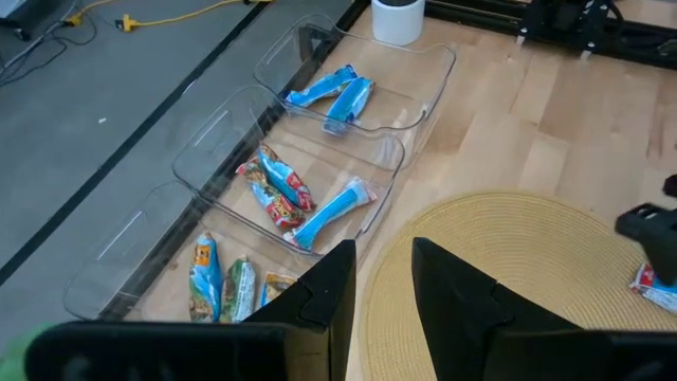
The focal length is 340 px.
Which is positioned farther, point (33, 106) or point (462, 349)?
point (33, 106)

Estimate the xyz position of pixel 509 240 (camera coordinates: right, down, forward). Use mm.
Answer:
(214, 60, 435)

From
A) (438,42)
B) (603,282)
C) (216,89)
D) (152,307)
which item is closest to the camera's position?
(603,282)

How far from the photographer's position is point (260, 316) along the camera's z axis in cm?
6.0

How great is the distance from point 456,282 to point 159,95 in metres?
2.194

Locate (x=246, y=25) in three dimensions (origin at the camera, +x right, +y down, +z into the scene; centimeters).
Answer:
(-59.9, -106.5, 215.7)

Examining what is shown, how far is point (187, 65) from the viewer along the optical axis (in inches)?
79.57

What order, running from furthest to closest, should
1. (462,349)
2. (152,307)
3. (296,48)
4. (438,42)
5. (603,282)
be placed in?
(438,42) > (296,48) > (152,307) > (603,282) > (462,349)

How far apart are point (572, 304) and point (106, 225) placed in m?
1.737

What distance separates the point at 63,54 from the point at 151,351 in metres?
2.956

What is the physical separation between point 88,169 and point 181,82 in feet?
2.220

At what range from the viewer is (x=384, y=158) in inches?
20.47

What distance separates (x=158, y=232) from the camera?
45.0cm

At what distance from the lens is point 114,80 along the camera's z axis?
201.8 centimetres

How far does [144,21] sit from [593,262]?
9.190 ft

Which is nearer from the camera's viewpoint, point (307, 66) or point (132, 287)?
point (132, 287)

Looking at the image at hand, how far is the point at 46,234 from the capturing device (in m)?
1.531

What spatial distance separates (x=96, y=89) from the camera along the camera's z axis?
199.6 centimetres

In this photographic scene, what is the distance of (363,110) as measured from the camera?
22.51 inches

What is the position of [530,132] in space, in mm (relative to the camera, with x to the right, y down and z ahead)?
(287, -93, 517)

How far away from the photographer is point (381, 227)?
464mm

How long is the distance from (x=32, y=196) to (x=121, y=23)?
132.7 cm
